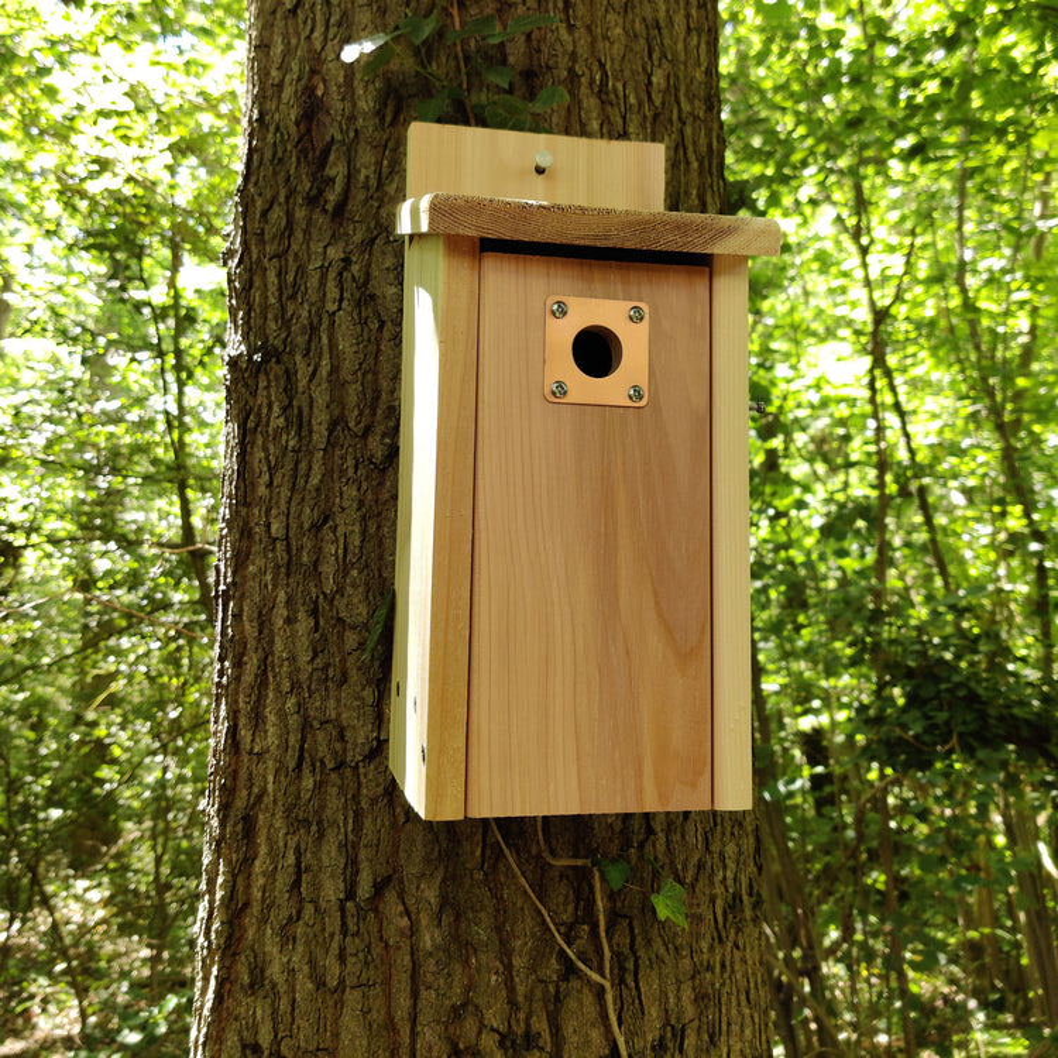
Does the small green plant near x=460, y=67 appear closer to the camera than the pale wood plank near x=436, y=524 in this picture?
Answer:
No
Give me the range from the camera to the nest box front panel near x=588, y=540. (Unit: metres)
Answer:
It's roughly 0.837 metres from the lens.
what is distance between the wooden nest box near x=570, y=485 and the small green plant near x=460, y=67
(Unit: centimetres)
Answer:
That's roughly 36.8 centimetres.
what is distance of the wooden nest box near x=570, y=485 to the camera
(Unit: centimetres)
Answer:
83.4 centimetres from the camera.
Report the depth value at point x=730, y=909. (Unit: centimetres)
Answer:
100.4 centimetres or so.
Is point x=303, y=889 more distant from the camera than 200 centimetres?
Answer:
No
